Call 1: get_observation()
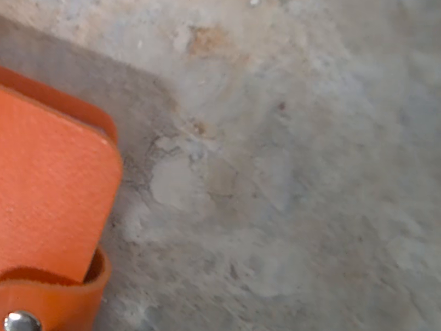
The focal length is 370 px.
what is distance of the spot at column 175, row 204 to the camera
9.6 centimeters

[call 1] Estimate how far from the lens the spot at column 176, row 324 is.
10.3 centimeters

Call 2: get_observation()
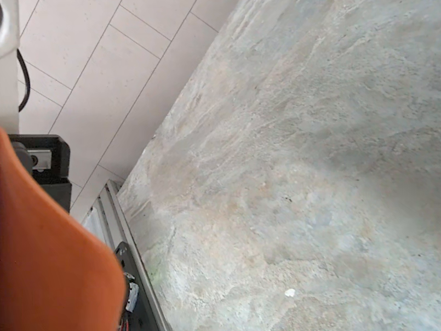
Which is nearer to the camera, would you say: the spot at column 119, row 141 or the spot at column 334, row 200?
The spot at column 334, row 200

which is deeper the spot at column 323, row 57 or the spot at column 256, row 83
The spot at column 256, row 83

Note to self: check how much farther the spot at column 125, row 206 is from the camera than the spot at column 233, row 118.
12.4 centimeters

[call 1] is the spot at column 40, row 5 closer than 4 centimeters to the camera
No

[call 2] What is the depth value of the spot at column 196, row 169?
54.3 centimeters

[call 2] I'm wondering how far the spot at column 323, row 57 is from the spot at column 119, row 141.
42.3 centimeters

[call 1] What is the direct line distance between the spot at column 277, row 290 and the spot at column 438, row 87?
5.4 centimeters

